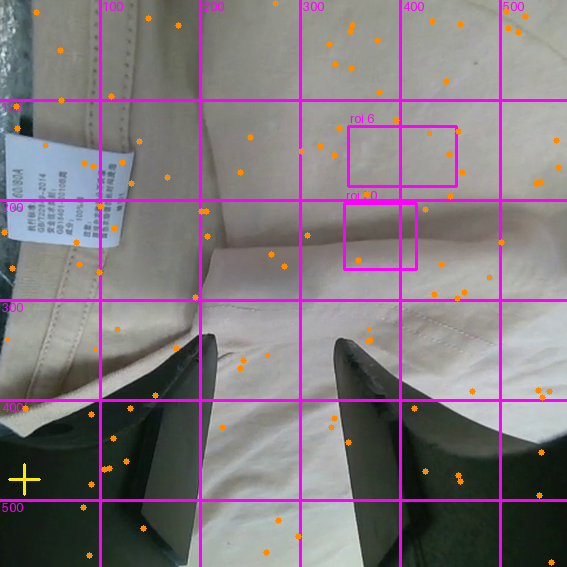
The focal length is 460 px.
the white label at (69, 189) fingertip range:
77 millimetres
